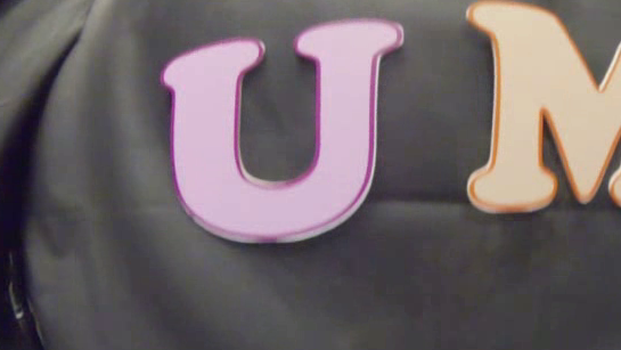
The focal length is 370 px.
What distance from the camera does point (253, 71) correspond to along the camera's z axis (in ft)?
1.49

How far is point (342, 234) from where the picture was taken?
1.380ft

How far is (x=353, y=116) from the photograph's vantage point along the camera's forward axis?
1.382 ft

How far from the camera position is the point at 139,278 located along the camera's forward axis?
1.528ft

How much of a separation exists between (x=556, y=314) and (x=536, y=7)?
1.614 ft

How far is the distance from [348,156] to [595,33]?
39.8cm

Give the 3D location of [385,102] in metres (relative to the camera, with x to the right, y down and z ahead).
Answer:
(0.078, -0.097, 0.419)

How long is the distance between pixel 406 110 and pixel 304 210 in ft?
0.56

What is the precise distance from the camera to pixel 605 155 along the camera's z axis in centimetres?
37.1

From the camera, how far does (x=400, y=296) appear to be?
1.330 ft

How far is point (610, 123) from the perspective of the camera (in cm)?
37.2

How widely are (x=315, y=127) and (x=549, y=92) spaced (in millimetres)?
283

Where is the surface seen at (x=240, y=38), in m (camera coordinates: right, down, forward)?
(-0.108, -0.210, 0.461)

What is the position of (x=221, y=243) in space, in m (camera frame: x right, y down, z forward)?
(-0.111, 0.086, 0.446)

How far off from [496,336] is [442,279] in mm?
120

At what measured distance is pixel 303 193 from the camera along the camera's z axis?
42.8 centimetres

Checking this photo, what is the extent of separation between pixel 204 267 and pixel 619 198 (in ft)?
1.79

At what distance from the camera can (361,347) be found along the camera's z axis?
1.342 feet
